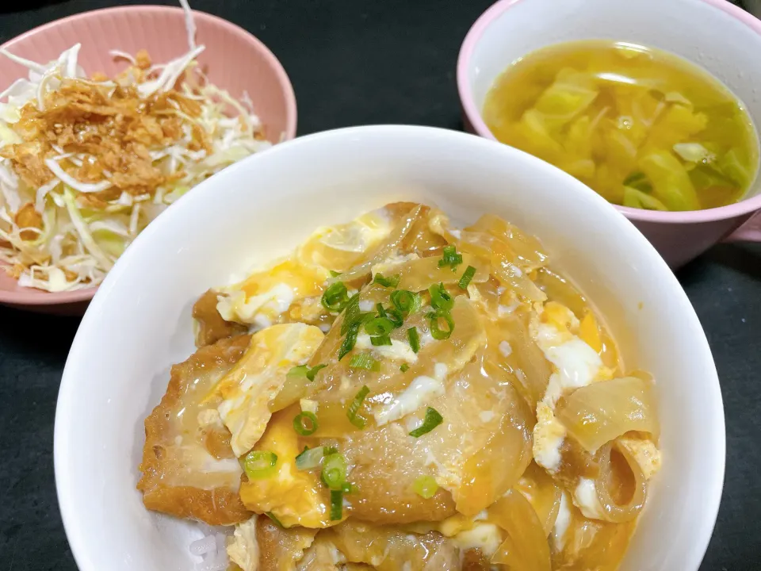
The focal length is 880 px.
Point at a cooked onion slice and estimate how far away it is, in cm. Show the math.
Position in the image: (497, 458)
Endpoints: (465, 514), (527, 404)
Size in the image = √((527 − 465)² + (514 − 404)²) = 126 px
Actual size ≈ 2.7 cm
Distance = focal length × actual size / size in the image = 880 × 2.7 / 126 = 18.9 cm
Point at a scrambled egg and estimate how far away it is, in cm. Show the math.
Position in the image: (262, 379)
Endpoints: (231, 444), (297, 323)
Size in the image = √((297 − 231)² + (444 − 323)²) = 138 px
Actual size ≈ 3.2 cm
Distance = focal length × actual size / size in the image = 880 × 3.2 / 138 = 20.4 cm
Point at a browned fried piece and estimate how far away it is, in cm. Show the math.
Position in the image: (193, 443)
Endpoints: (188, 518), (202, 348)
Size in the image = √((202 − 188)² + (518 − 348)²) = 171 px
Actual size ≈ 4.0 cm
Distance = focal length × actual size / size in the image = 880 × 4.0 / 171 = 20.6 cm
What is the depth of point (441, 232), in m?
0.225
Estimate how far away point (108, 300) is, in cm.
20.3
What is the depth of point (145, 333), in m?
0.214
